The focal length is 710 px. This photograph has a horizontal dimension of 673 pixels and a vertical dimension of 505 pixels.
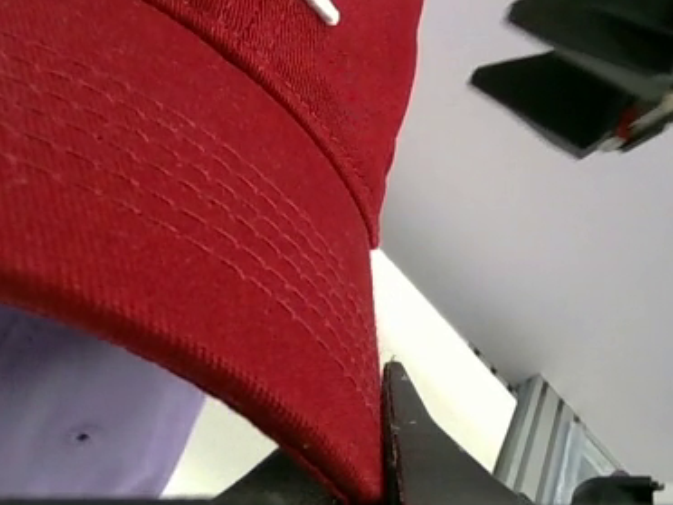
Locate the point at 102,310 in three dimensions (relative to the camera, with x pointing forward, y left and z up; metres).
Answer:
(0.070, 0.023, -0.006)

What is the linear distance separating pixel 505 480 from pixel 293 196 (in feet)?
2.153

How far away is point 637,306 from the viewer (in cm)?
77.3

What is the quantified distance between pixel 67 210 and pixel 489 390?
2.488 feet

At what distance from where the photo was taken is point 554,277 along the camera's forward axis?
2.613ft

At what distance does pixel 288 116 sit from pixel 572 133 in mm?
349

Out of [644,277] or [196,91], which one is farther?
[644,277]

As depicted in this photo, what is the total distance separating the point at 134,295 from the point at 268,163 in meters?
0.036

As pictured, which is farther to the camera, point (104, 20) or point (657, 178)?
point (657, 178)

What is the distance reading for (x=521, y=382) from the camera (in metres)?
0.863

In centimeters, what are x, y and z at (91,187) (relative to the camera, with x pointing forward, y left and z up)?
(7.8, 2.6, 0.7)

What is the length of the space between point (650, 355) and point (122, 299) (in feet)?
2.692

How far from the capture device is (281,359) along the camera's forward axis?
83 mm

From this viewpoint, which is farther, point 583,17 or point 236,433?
point 236,433

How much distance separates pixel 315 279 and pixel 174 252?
2.3cm

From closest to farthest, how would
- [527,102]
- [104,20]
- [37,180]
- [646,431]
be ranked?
[37,180]
[104,20]
[527,102]
[646,431]

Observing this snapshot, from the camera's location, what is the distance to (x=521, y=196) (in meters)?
0.778

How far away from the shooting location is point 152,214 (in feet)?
0.266

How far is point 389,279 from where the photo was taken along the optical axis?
0.793 metres

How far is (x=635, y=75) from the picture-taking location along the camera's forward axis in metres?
0.327

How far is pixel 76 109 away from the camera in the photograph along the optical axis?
8.2 cm

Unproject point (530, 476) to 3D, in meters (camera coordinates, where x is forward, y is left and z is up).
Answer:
(0.720, -0.205, -0.236)

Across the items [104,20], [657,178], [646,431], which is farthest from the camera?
[646,431]
